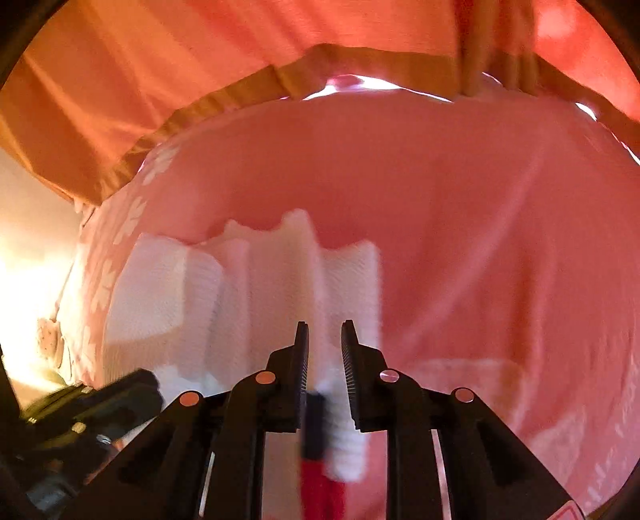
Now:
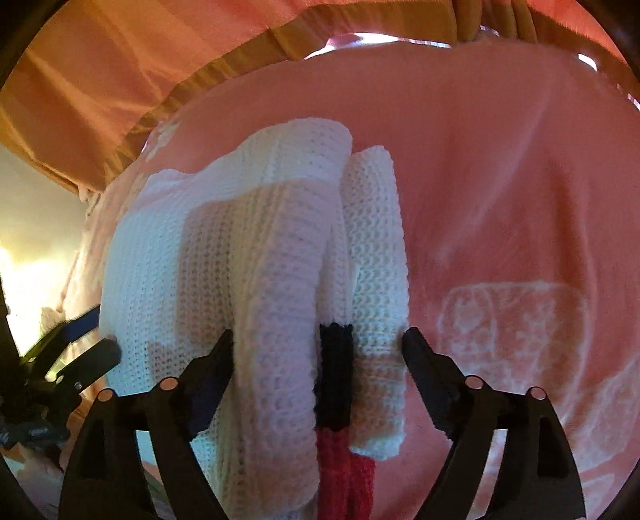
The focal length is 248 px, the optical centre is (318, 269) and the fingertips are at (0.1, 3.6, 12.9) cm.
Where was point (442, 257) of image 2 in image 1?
[410, 339]
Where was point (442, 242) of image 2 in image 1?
[413, 326]
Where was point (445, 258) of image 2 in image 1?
[413, 339]
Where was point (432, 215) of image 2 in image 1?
[406, 300]
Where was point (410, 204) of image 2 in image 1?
[388, 293]
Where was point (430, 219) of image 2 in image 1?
[404, 304]
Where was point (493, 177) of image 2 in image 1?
[466, 266]
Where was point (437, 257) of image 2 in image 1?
[406, 339]
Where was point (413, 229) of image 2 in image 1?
[388, 316]
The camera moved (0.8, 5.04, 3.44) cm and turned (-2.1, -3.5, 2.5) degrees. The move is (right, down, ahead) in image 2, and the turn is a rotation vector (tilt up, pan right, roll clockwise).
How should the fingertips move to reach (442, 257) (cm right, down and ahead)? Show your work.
In image 1: (410, 339)
Lens distortion: too large to triangulate
Estimated depth ≈ 13.7 cm
Right of the camera ≈ 7.5 cm
Down from the camera ≈ -0.7 cm
From the fingertips = (right, down, depth) - fingertips = (7.5, -0.7, 13.7) - (0.1, 3.6, 12.9) = (7.4, -4.3, 0.8) cm
Is that point where the fingertips would close? no
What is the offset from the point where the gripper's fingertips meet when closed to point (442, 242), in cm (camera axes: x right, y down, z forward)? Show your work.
In image 1: (413, 326)
Lens distortion: too large to triangulate
Estimated depth ≈ 14.0 cm
Right of the camera ≈ 7.8 cm
Down from the camera ≈ -1.7 cm
From the fingertips = (right, down, depth) - fingertips = (7.8, -1.7, 14.0) - (0.1, 3.6, 12.9) = (7.7, -5.3, 1.1) cm
Is that point where the fingertips would close? no
